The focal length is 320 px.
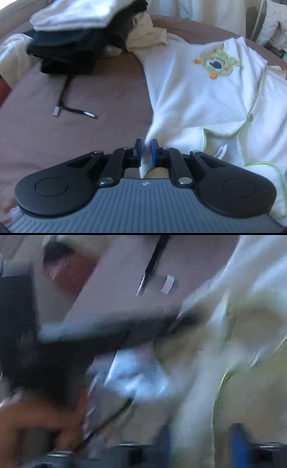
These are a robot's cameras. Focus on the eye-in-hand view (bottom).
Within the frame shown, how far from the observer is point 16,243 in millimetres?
981

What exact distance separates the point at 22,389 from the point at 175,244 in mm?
360

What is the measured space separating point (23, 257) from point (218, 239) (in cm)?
77.3

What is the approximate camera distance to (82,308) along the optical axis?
0.725m

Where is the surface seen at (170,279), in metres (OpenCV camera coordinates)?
(0.039, -0.110, 0.489)

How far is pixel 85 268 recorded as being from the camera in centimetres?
77.6

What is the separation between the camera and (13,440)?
0.874 feet

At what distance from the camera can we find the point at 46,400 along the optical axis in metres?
0.279

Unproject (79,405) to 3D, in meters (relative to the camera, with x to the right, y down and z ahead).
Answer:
(-0.059, 0.048, 0.289)

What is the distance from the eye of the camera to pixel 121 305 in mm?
577

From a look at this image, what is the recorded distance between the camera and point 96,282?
2.402ft

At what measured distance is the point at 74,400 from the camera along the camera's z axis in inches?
11.17

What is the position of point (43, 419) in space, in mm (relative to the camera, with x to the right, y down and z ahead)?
(-90, 58, 273)
